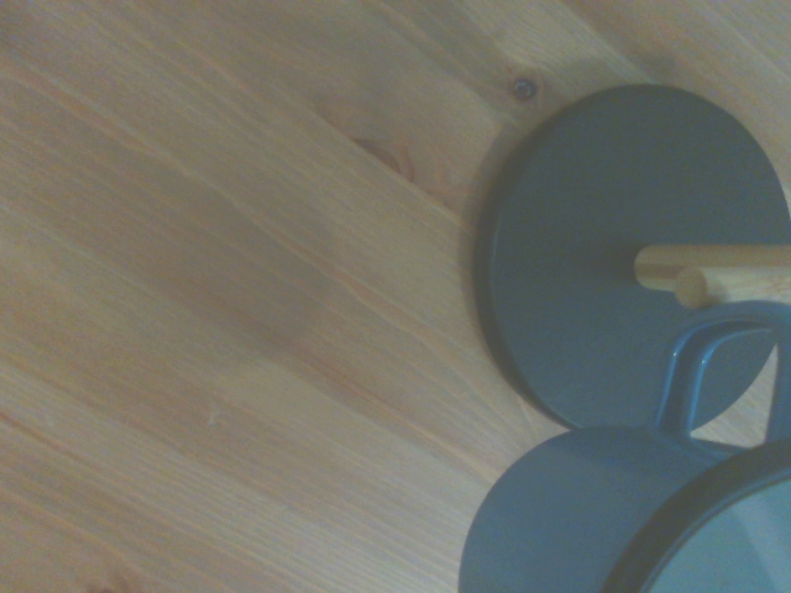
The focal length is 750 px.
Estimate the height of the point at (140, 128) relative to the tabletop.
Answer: Around 0.00 m.
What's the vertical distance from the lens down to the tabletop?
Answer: Around 0.30 m.
